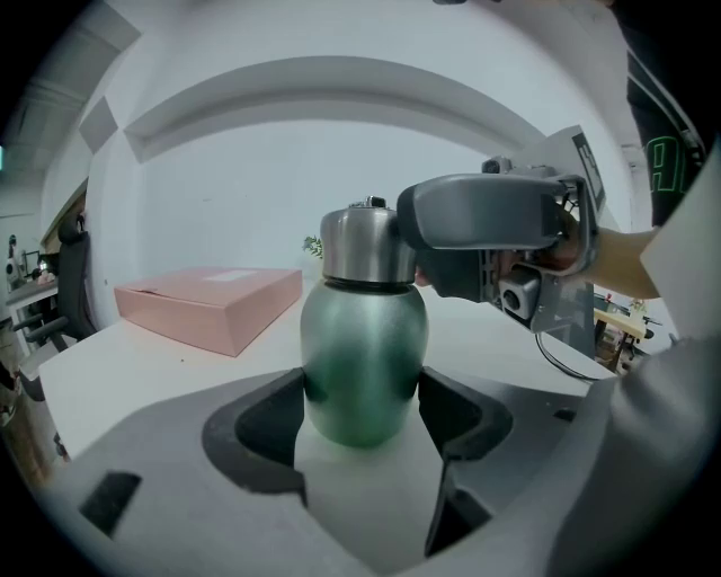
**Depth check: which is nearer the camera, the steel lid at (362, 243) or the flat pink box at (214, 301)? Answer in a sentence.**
In this photo, of the steel lid at (362, 243) and the flat pink box at (214, 301), the one closer to the camera is the steel lid.

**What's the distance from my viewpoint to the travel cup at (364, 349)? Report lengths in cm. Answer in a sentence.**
From where the picture was taken, the travel cup at (364, 349) is about 6.2 cm away.

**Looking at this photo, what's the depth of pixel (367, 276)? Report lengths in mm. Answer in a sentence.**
From the viewpoint of this photo, pixel (367, 276) is 64 mm away.

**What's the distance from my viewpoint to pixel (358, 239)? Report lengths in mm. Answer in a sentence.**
Pixel (358, 239) lies at roughly 62 mm from the camera.

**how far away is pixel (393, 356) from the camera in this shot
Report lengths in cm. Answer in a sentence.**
Pixel (393, 356) appears at a camera distance of 6.5 cm.

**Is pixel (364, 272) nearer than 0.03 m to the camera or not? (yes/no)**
no

